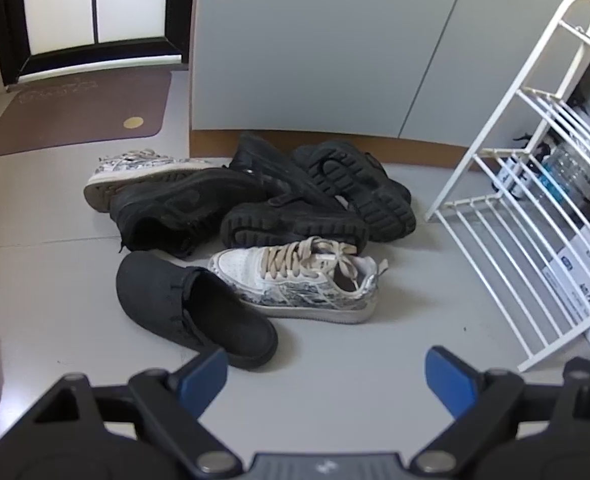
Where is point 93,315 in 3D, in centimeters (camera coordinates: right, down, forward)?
(-35.0, 12.3, 56.6)

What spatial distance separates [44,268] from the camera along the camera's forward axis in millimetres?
600

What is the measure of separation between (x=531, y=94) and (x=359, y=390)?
0.645 m

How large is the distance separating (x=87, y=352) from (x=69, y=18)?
1.045 metres

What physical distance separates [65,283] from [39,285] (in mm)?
60

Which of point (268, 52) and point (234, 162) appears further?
point (234, 162)

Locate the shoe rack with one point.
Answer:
[557, 190]

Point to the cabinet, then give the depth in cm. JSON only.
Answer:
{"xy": [330, 18], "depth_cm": 60.8}

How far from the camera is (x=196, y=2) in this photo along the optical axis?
0.544 meters

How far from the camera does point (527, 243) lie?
863mm

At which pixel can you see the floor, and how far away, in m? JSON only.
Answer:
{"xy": [355, 351], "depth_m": 0.605}

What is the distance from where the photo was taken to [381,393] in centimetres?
56.2

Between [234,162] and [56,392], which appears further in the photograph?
[234,162]

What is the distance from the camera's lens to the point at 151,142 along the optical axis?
862 millimetres

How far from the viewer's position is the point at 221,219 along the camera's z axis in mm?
676

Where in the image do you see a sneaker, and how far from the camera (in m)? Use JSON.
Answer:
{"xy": [300, 281], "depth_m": 0.582}

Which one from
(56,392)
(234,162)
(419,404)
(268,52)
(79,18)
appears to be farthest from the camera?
(79,18)

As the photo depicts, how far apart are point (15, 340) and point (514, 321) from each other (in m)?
0.995

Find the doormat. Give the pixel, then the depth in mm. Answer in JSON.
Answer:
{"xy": [77, 114], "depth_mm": 907}

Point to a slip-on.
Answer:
[189, 306]

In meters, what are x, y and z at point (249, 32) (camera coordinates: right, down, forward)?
(-0.091, -0.385, 0.609)

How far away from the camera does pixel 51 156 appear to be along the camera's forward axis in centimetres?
79.0

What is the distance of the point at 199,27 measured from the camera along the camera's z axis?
1.910ft
